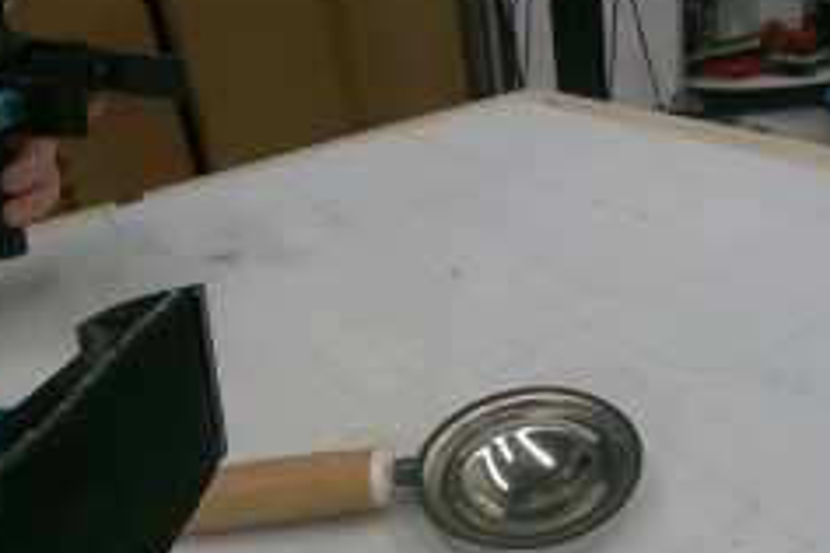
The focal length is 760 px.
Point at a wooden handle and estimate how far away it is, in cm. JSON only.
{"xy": [288, 488], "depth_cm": 24.2}
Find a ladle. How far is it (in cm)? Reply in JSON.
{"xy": [523, 474], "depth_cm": 24.2}
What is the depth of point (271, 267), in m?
0.457
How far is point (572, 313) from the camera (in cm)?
35.3
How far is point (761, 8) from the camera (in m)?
3.191
